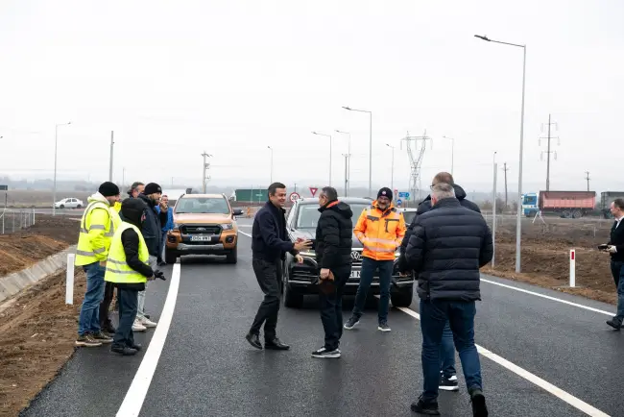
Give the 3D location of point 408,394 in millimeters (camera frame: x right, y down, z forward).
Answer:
(845, 1626, 7148)

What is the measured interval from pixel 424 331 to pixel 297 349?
2936mm

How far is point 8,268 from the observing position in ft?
66.9

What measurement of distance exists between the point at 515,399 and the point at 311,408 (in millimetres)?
1806

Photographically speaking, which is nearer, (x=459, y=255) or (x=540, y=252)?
(x=459, y=255)

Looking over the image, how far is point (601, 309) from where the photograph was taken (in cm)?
1360

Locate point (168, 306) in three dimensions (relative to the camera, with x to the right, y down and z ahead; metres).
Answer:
(-2.28, 1.56, 12.98)

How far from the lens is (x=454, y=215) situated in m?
6.50

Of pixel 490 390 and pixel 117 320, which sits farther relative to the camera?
pixel 117 320

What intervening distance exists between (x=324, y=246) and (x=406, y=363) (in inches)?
59.8

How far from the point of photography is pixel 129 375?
7.80 meters

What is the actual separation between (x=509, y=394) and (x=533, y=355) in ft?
6.91

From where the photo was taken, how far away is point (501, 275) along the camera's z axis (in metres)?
20.9

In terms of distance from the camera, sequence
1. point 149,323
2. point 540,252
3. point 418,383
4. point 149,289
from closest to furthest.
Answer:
1. point 418,383
2. point 149,323
3. point 149,289
4. point 540,252

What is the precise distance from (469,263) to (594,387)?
82.9 inches

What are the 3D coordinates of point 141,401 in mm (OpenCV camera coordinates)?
(-1411, 1594, 6762)

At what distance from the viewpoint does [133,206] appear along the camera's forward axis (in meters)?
8.98

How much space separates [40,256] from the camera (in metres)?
25.1

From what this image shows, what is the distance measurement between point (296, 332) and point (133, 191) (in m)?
3.52

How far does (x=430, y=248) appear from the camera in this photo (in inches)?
256

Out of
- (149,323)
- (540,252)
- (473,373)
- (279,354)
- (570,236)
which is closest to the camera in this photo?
(473,373)

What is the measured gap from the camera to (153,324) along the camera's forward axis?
1083 centimetres

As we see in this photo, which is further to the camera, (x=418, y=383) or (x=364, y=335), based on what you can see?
(x=364, y=335)
